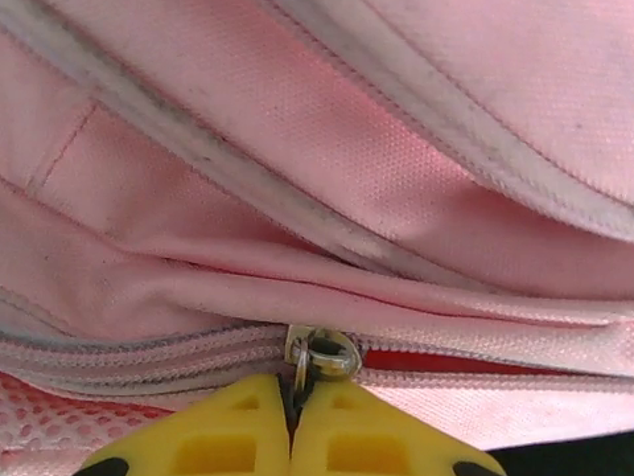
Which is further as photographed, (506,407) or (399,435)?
(506,407)

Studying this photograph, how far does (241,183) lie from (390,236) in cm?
2.5

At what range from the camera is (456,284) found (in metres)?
0.086

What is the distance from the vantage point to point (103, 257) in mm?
86

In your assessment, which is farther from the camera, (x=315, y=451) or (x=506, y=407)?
(x=506, y=407)

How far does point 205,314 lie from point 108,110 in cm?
3.7

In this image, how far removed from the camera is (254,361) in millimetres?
92

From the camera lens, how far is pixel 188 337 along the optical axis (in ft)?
0.294

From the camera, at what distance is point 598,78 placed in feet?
0.222

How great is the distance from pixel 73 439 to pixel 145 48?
7.0cm

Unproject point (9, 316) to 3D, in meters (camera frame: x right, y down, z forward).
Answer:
(-0.054, 0.014, 0.088)

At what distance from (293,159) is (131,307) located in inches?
1.51

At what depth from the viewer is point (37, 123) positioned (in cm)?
7.6

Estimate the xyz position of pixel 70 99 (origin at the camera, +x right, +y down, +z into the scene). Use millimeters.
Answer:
(-37, -21, 74)

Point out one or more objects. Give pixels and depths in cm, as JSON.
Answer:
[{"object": "zip slider", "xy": [322, 356], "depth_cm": 8.3}]

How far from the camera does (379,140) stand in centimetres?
7.6

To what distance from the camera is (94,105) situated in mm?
75
